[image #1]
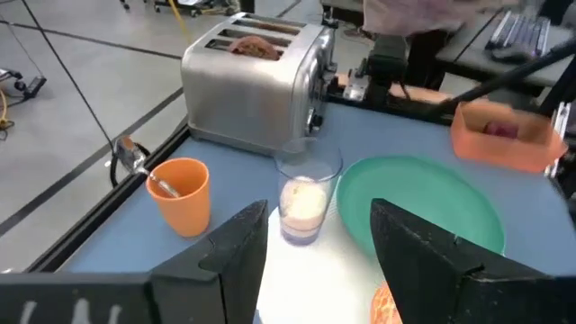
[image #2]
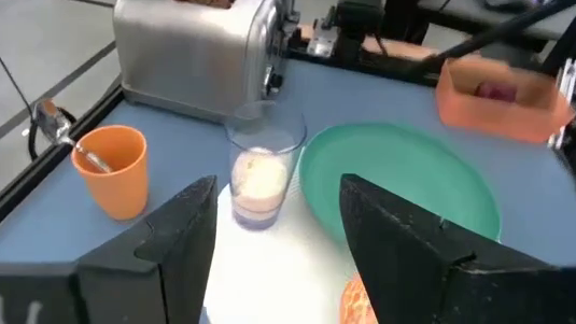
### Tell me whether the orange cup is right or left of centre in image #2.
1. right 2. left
2. left

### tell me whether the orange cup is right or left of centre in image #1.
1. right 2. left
2. left

